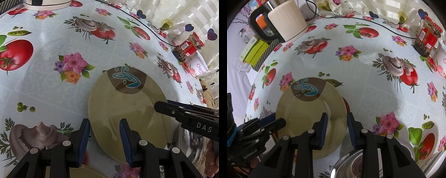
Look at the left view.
From this vantage point, how far off is the beige plate at x=128, y=110?
15.9 cm
Is the distance from the camera to the spot at pixel x=103, y=51 smaller than the distance from the camera to the spot at pixel x=11, y=59? Return a boolean.
False
Can you tell how far the spot at pixel x=139, y=85 is from the camera?
18.1 cm
For this image, determine the depth of the spot at pixel x=34, y=79.
12.3 cm
From where this photo was taken, how far away is the spot at pixel x=143, y=3?
32.6 cm
From the camera, how far is the spot at pixel x=32, y=73?
12.4 cm
